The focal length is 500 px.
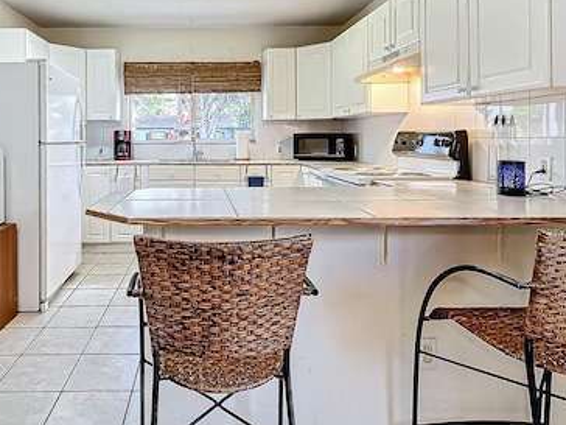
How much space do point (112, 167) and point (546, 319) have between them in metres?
4.27

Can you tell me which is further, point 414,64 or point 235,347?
point 414,64

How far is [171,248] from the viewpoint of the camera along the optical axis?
125cm

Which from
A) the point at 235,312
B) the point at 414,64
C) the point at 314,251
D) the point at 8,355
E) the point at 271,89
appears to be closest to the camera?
the point at 235,312

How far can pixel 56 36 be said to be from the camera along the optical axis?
5.12m

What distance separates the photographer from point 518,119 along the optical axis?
2.68 metres

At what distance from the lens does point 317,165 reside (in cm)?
500

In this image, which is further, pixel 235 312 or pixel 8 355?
pixel 8 355

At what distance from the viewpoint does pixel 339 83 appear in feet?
15.6

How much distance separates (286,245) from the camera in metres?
1.31

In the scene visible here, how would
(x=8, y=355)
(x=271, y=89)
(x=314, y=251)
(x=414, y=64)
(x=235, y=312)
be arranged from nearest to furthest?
(x=235, y=312), (x=314, y=251), (x=8, y=355), (x=414, y=64), (x=271, y=89)

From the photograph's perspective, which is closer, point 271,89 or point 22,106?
point 22,106

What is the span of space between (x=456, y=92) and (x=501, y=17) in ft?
1.45

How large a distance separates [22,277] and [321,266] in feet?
7.50

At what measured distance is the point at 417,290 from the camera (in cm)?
202

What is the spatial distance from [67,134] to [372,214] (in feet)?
8.83

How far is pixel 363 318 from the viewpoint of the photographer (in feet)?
6.53

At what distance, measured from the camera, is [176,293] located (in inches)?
50.9

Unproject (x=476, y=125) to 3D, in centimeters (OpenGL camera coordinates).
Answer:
(111, 52, -311)

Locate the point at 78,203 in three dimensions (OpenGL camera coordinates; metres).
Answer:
(-1.72, 0.07, -3.97)

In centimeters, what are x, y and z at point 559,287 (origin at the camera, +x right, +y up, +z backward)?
(71, -19, -149)

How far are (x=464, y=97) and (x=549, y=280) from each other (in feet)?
4.14

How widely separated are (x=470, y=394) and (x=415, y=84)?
2.48 metres
